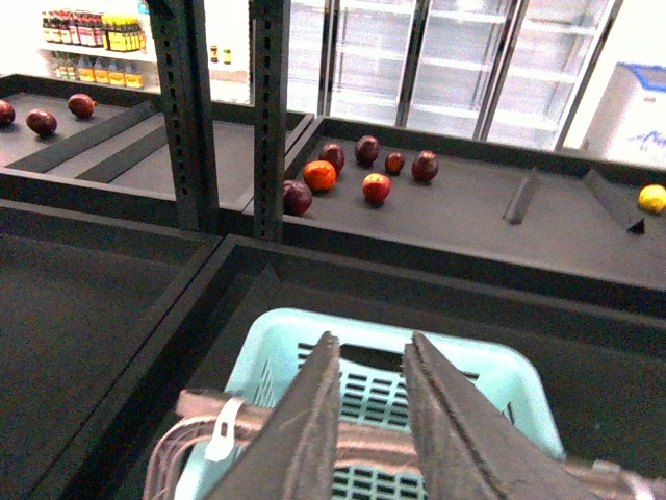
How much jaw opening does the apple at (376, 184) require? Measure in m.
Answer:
Just about 0.073m.
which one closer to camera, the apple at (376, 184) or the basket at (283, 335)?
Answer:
The nearer one is the basket.
